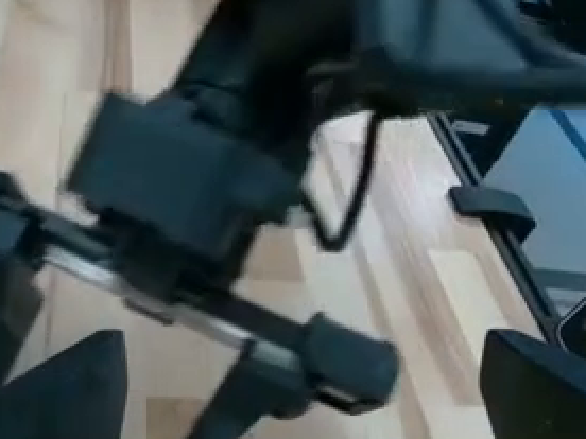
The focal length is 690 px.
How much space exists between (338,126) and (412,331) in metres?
0.186

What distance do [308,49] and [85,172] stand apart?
0.078m

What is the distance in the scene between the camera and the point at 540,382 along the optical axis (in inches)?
3.59

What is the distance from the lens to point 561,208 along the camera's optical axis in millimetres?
2216

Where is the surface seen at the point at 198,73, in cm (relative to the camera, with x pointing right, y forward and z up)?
(-3.4, 24.6, 5.2)

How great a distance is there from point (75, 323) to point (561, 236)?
6.579 ft

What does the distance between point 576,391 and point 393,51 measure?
10.4 cm

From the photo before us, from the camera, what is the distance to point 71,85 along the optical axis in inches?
17.36

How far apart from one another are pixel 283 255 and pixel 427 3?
0.226m

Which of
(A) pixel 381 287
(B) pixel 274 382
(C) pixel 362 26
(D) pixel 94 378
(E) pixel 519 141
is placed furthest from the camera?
(E) pixel 519 141

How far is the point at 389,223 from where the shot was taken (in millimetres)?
439

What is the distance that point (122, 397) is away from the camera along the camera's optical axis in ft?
0.332

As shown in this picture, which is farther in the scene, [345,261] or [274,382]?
[345,261]

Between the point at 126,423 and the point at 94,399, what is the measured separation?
20.9 cm

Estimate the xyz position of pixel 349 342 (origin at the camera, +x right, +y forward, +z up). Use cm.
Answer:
(1.8, 22.3, -4.0)

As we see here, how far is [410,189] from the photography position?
18.58 inches

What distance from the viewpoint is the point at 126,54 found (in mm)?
489

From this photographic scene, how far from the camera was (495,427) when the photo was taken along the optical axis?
4.08 inches

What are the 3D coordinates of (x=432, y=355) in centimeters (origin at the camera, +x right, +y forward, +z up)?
(7.3, 36.5, -7.2)

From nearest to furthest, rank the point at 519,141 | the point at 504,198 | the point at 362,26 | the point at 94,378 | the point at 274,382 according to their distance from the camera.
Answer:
the point at 94,378, the point at 362,26, the point at 274,382, the point at 504,198, the point at 519,141

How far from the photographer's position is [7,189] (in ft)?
0.766

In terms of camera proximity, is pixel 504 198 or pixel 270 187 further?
pixel 504 198

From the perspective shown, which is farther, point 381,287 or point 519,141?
point 519,141
